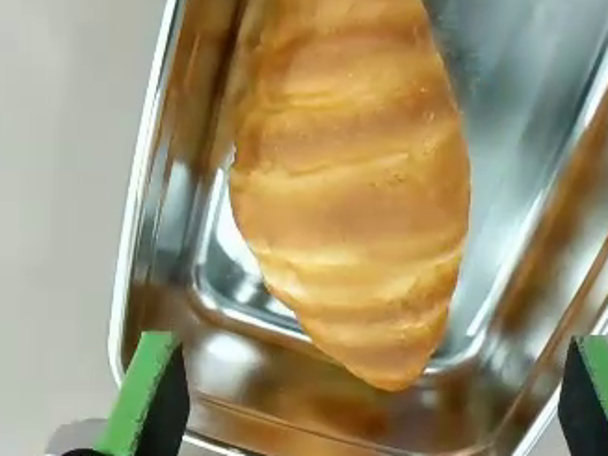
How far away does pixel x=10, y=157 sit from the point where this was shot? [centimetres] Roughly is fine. 23
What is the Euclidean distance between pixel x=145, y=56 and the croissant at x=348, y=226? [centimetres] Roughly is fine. 9
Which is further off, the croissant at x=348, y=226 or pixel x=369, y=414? pixel x=369, y=414
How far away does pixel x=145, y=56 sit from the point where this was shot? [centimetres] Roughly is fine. 20
